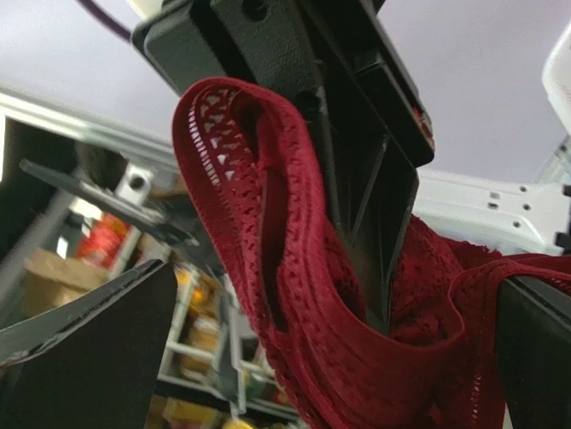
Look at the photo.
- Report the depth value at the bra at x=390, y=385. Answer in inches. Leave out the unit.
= 4.6
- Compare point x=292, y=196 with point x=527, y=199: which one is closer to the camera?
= point x=292, y=196
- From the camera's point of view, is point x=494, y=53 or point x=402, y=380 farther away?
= point x=494, y=53
